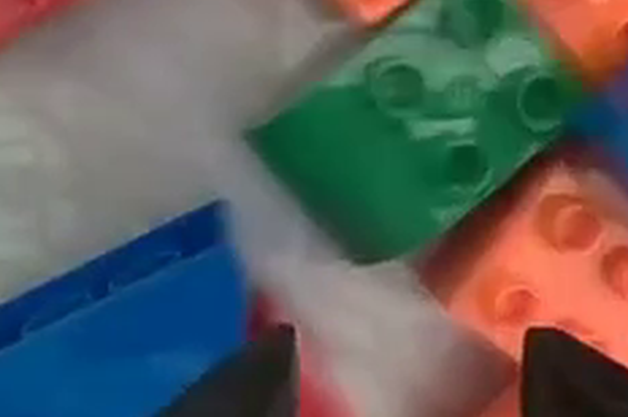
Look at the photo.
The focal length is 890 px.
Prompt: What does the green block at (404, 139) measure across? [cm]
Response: Somewhere near 3.0 cm.

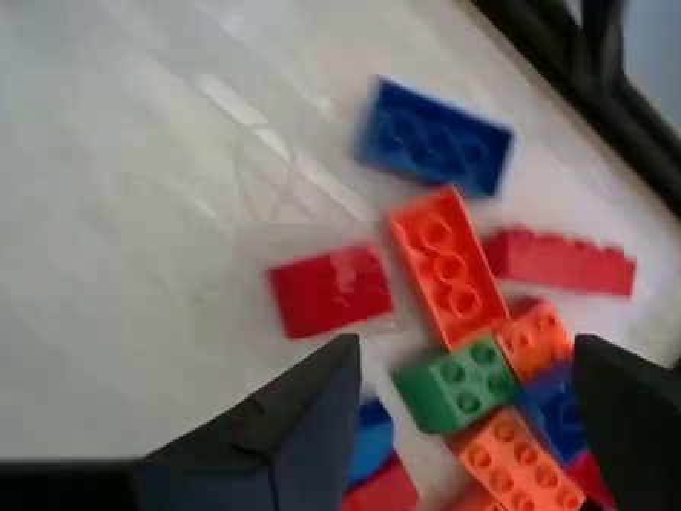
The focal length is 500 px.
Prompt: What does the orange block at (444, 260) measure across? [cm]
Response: Somewhere near 3.2 cm.

